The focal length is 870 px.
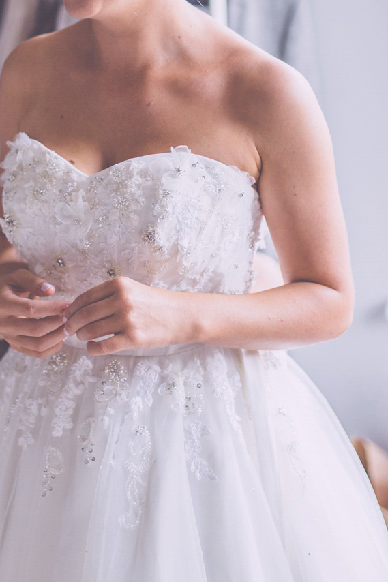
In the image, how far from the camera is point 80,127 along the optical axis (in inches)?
44.0

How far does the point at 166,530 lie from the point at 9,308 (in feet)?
0.99

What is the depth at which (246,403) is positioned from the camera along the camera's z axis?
1.11m

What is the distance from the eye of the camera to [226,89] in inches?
41.8

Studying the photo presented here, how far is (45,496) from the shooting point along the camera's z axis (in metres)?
1.07

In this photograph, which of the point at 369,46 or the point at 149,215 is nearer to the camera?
the point at 149,215

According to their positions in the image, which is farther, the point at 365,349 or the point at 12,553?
the point at 365,349

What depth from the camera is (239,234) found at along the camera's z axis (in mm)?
1075

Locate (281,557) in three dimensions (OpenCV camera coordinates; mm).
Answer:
(97, 296, 1041)

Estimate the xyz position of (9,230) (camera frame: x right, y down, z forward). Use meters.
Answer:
(-0.24, -0.08, 1.13)

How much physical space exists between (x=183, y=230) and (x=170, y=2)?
12.2 inches

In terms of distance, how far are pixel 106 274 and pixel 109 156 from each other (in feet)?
0.50

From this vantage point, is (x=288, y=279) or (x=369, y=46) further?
(x=369, y=46)

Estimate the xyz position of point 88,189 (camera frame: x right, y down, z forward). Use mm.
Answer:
(-127, -122, 1039)

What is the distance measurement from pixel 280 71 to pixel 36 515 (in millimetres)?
611

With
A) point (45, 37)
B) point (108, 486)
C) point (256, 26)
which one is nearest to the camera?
point (108, 486)

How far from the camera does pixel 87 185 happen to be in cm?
104

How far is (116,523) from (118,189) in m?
0.38

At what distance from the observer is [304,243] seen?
107 cm

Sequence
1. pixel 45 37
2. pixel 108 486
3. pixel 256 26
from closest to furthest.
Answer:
pixel 108 486 < pixel 45 37 < pixel 256 26

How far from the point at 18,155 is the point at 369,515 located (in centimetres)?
64

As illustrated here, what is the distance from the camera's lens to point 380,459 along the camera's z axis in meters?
2.02

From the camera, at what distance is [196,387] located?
1076mm
